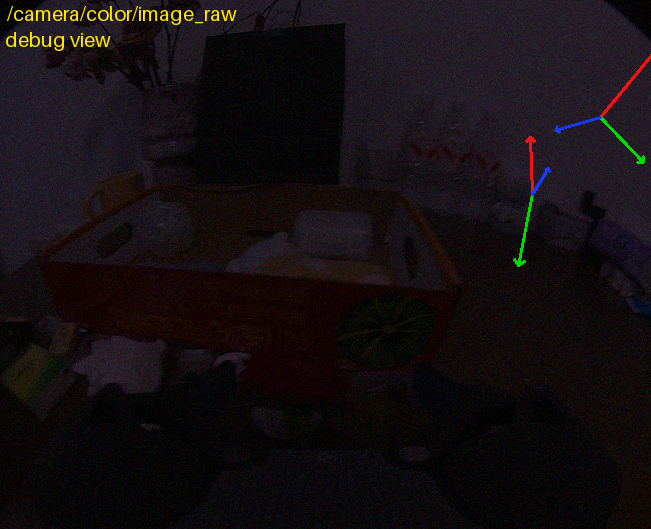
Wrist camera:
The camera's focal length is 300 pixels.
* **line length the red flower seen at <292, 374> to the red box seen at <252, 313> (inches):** 2.1
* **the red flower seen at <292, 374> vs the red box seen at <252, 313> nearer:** red flower
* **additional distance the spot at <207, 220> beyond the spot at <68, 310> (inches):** 7.3
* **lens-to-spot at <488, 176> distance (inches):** 18.7
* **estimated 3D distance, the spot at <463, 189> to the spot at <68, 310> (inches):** 24.2
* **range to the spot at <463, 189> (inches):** 19.9
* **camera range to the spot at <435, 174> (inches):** 19.5
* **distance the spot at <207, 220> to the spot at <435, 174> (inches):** 15.5
